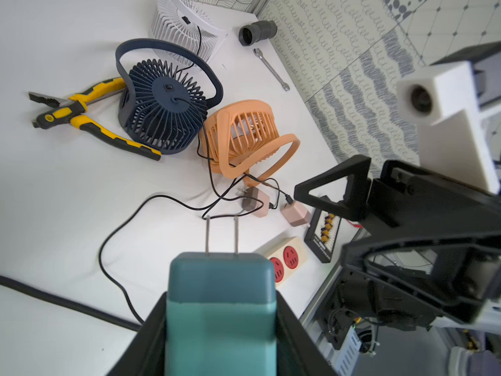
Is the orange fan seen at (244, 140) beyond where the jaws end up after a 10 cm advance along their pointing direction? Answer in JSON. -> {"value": true}
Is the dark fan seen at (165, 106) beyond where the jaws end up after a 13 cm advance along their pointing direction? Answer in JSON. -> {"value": true}
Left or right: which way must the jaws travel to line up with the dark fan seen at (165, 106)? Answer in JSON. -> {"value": "left"}
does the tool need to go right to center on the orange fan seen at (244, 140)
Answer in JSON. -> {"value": true}
